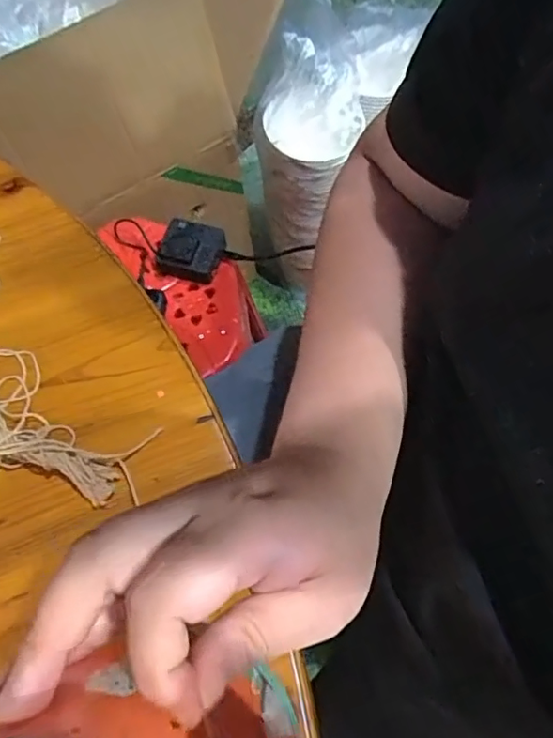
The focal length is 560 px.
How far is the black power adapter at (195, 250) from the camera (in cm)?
74.9
